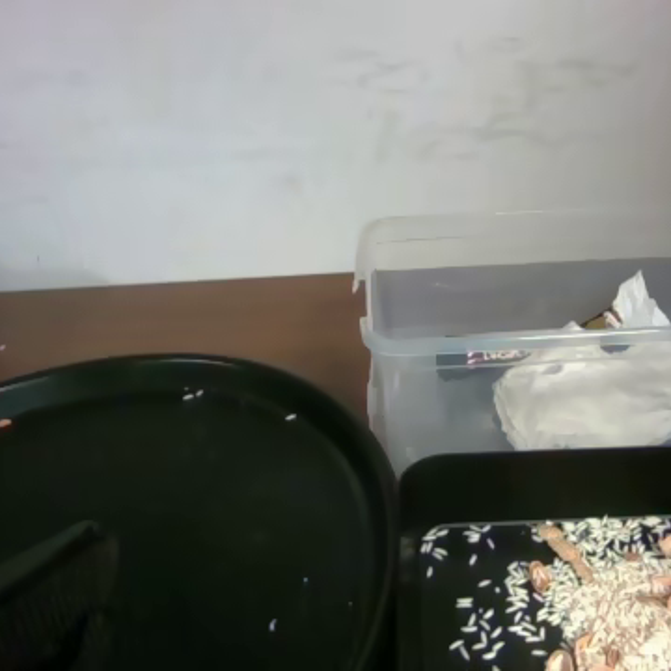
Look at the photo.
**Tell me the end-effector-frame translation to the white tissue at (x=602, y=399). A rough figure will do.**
Right 5 inches; down 4 inches; forward 9 inches.

